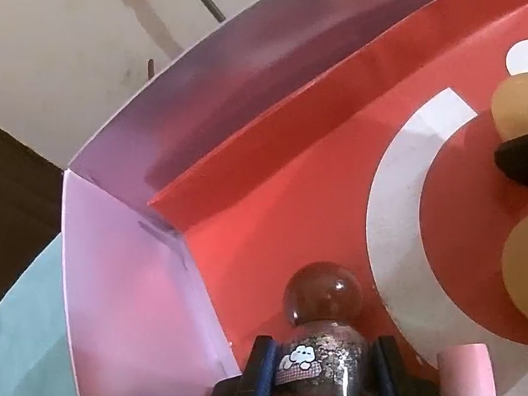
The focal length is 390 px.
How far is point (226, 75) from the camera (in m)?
0.131
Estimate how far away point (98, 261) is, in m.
0.126
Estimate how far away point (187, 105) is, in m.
0.134
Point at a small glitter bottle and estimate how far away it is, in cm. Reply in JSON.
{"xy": [320, 393], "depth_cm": 9.3}
